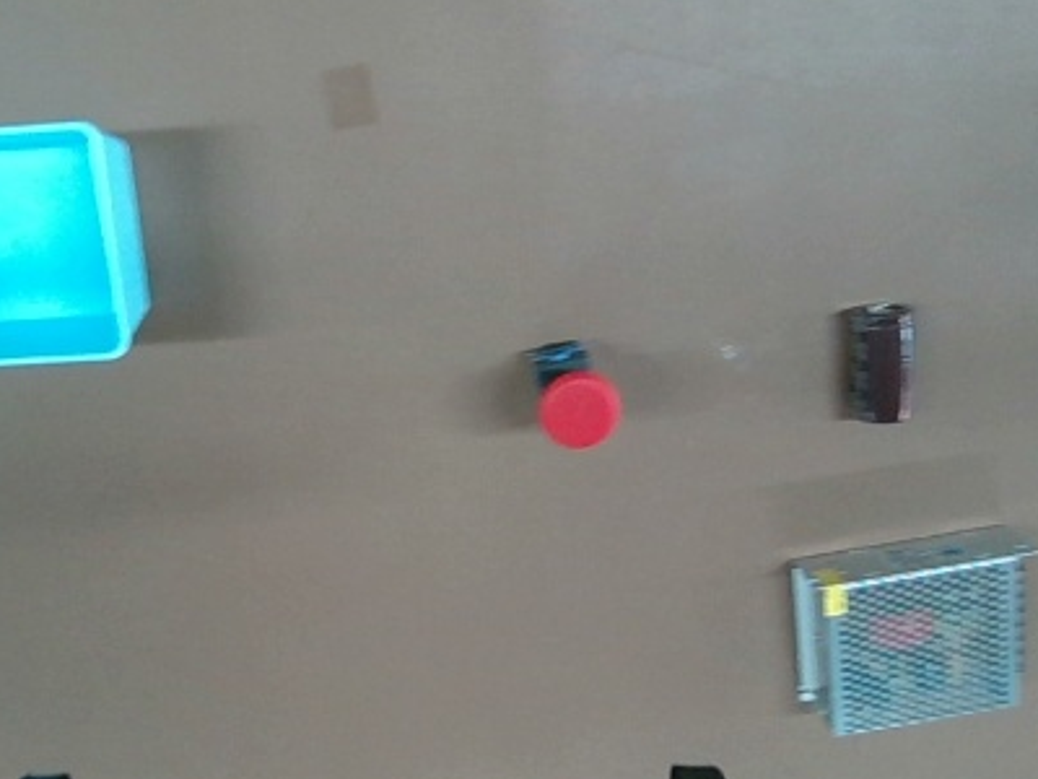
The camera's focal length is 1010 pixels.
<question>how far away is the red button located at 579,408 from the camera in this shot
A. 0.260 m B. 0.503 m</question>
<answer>B.</answer>
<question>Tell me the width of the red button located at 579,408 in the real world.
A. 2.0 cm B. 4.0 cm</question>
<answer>B.</answer>
